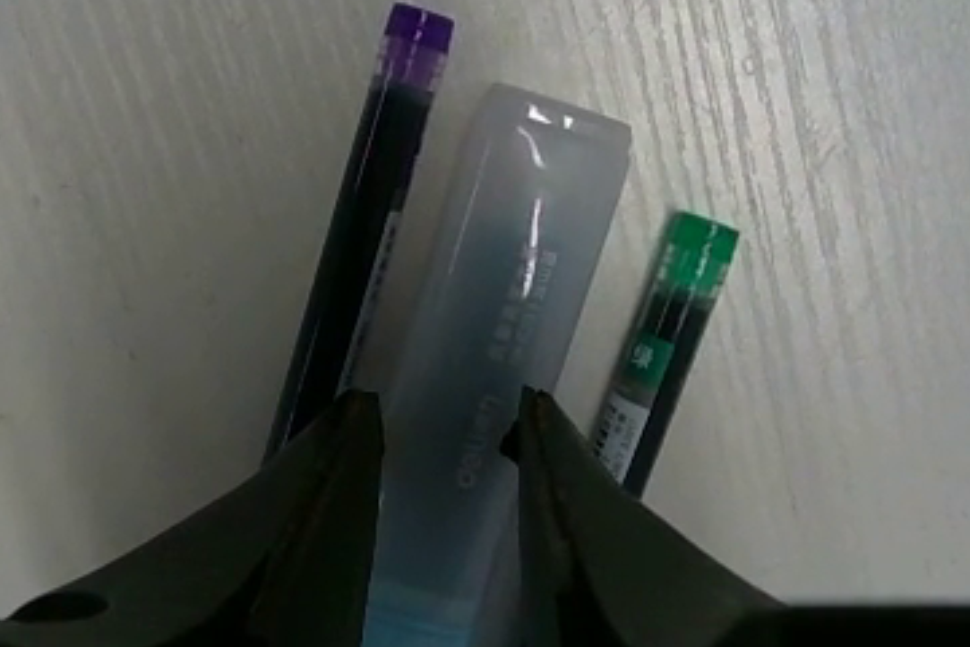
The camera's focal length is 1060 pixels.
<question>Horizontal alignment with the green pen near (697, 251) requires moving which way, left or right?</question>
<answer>Right.</answer>
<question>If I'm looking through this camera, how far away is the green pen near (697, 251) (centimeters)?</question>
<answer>15.4 centimetres.</answer>
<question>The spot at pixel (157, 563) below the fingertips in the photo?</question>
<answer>Yes.</answer>
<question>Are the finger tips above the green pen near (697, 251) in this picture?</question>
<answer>No.</answer>
